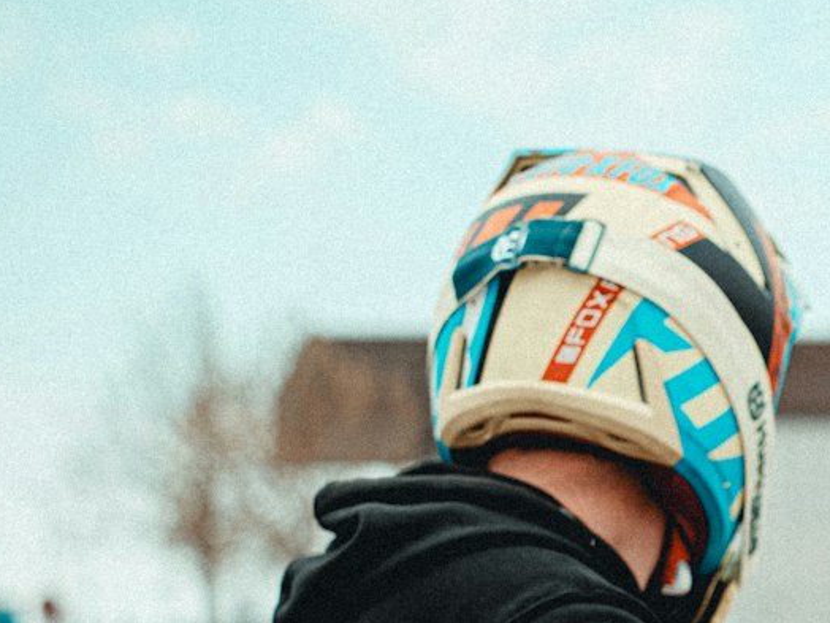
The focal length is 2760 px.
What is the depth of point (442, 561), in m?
1.852
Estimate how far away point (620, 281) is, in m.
1.980
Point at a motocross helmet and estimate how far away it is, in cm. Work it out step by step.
Pixel: (626, 346)
Opposite edges: (531, 151), (738, 584)
Apparent size = sqrt((738 - 531)**2 + (584 - 151)**2) = 480 px
Real size ~ 35.1 cm
Distance = focal length * real size / apparent size = 2760 * 35.1 / 480 = 201.8 cm
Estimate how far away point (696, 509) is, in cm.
206.3
